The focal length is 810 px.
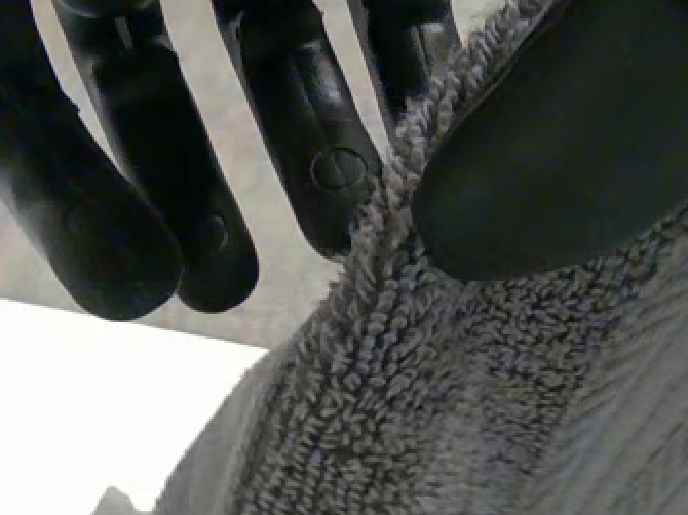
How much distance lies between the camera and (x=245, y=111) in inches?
26.66

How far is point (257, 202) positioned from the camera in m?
0.690

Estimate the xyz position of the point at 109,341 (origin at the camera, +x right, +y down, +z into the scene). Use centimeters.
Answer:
(-18.2, 6.6, 62.6)

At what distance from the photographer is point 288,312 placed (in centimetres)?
70.9

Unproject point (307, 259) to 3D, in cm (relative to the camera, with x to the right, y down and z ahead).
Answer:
(-3.2, 0.3, 70.5)

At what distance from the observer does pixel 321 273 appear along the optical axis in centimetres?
71.0

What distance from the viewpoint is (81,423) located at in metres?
0.485

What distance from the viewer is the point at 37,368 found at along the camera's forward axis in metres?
0.548

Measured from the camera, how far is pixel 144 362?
0.601 meters

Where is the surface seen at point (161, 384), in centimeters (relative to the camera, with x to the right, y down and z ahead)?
(-13.0, 9.1, 57.1)

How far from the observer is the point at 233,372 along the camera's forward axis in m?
0.632

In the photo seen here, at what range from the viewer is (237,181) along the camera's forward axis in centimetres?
68.6
